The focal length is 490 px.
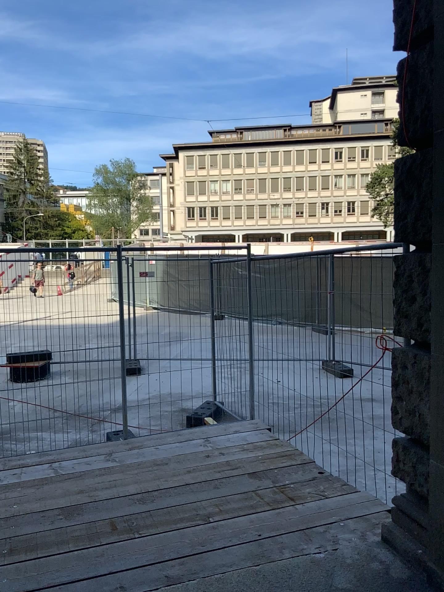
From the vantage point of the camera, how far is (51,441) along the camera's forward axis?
4289 mm

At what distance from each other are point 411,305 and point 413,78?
1164mm

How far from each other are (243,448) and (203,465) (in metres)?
0.45

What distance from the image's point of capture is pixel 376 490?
4.23 m

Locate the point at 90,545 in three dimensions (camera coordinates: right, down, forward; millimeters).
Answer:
(-738, 1445, 2773)

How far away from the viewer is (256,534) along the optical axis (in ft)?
9.41

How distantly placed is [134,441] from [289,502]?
167cm

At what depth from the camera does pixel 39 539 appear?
285 cm

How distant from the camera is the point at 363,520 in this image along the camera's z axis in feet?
9.85

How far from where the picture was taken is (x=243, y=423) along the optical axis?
16.3ft

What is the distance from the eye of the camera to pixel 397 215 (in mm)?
2635

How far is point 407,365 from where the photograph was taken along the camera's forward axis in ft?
8.51

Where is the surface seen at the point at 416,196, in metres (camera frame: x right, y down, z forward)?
(0.99, -0.47, 2.51)

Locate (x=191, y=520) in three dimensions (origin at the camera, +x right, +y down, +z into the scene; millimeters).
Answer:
(-179, 1423, 3031)

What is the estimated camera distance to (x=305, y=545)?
2756mm

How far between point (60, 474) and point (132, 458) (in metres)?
0.57

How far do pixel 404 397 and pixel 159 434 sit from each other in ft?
8.79
